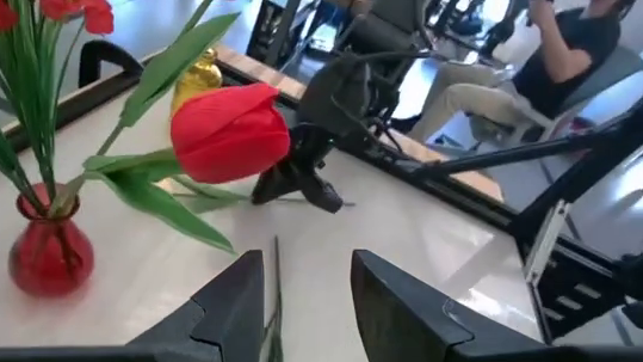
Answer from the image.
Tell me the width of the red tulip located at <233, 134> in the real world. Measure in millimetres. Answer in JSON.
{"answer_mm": 42}

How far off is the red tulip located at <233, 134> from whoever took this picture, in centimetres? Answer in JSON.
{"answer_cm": 13.6}

